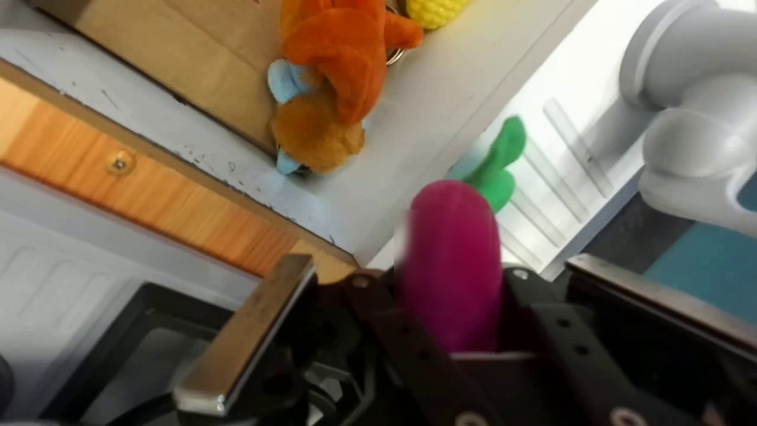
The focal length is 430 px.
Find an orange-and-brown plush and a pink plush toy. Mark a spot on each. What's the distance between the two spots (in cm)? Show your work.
Orange-and-brown plush: at (349, 53), depth ≈ 17.5 cm
Pink plush toy: at (453, 254), depth ≈ 12.4 cm
Difference in the image plane ≈ 8.3 cm
Depth difference = 17.5 − 12.4 = 5.1 cm
Total distance = √(difference in the image plane² + depth difference²) = √(8.3² + 5.1²) = 9.7 cm
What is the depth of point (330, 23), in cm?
17.4
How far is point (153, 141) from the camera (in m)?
0.139
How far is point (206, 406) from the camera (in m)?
0.079
